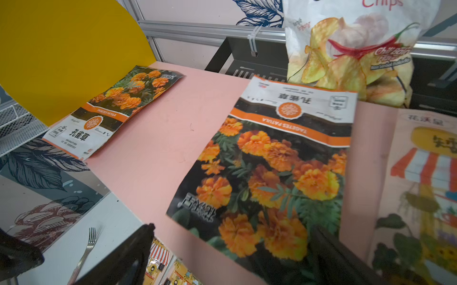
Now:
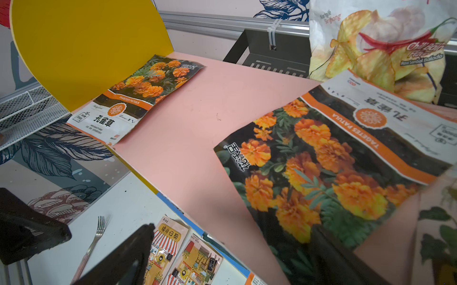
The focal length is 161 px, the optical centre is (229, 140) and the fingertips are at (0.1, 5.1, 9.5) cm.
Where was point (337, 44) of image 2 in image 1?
[310, 50]
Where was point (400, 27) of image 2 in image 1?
[365, 34]
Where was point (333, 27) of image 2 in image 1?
[305, 34]
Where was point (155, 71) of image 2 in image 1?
[135, 82]
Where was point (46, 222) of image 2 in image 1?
[18, 247]
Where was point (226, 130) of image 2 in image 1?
[198, 141]
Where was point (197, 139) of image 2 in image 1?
[169, 151]
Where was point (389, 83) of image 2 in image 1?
[361, 87]
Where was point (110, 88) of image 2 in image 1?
[89, 101]
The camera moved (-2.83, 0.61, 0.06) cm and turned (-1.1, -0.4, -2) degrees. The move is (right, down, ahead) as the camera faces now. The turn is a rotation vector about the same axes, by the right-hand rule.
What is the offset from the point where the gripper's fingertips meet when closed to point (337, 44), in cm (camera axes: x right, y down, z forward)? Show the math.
In image 1: (310, 50)
Lens distortion: small
With the camera's turn undone = (310, 50) rotated by (1.1, 0.4, 2) degrees = (316, 49)
Shift in x = 316 - 337 = -21 px
Pixels from centre = 316 - 229 = 87 px
Depth = (focal length × move right - pixels from centre × move ahead) / shift = (161 × (-2.83) - 87 × 0.06) / (-21) = (-455.63 - 5.22) / (-21) = -460.85 / (-21) = 21.9 cm
Right of the camera ≈ 14.7 cm
Down from the camera ≈ -12.2 cm
Offset = (right, down, depth) - fingertips = (14.7, -12.2, 21.9) - (0.1, 5.1, 9.5) = (14.6, -17.3, 12.4) cm
Between the fingers? no
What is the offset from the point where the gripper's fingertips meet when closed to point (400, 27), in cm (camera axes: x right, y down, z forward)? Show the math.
In image 1: (365, 34)
Lens distortion: small
With the camera's turn undone = (365, 34) rotated by (1.1, 0.4, 2) degrees = (372, 34)
Shift in x = 372 - 400 = -28 px
Pixels from centre = 372 - 229 = 143 px
Depth = (focal length × move right - pixels from centre × move ahead) / shift = (161 × (-2.83) - 143 × 0.06) / (-28) = (-455.63 - 8.58) / (-28) = -464.21 / (-28) = 16.6 cm
Right of the camera ≈ 17.8 cm
Down from the camera ≈ -10.9 cm
Offset = (right, down, depth) - fingertips = (17.8, -10.9, 16.6) - (0.1, 5.1, 9.5) = (17.7, -16.0, 7.1) cm
Between the fingers? no
